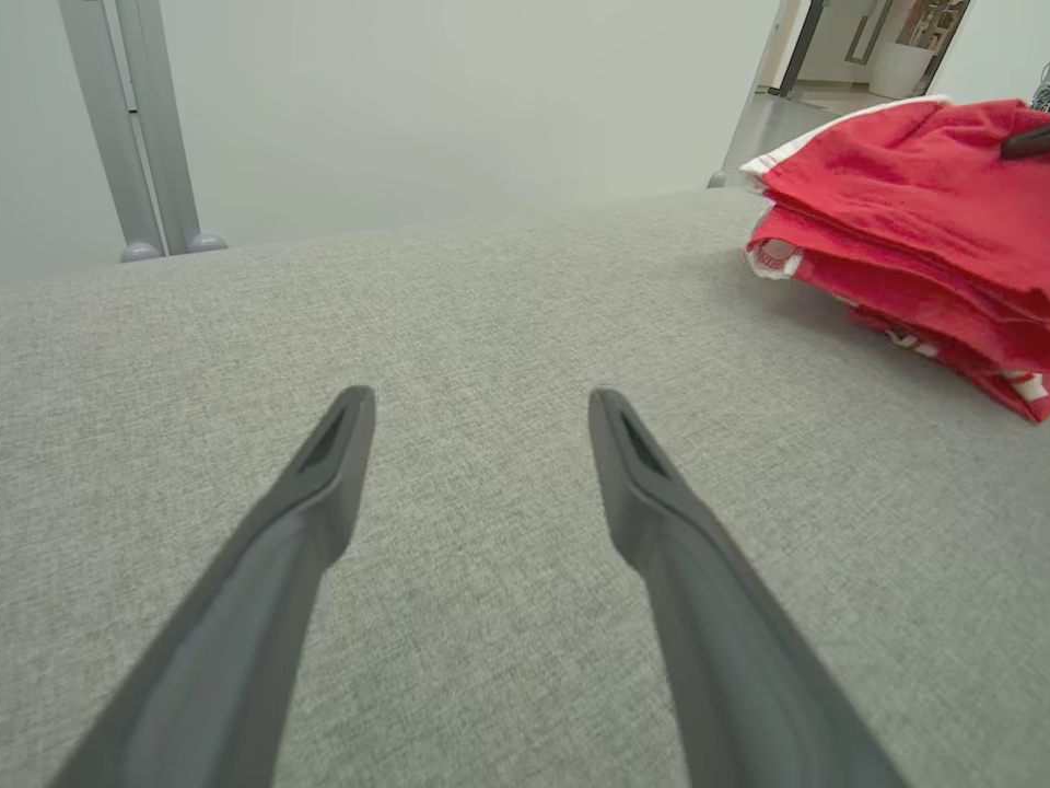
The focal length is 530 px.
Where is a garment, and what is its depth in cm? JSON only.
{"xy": [946, 229], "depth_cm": 23.9}
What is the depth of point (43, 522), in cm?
14.6
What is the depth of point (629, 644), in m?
0.137
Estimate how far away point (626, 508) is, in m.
0.083
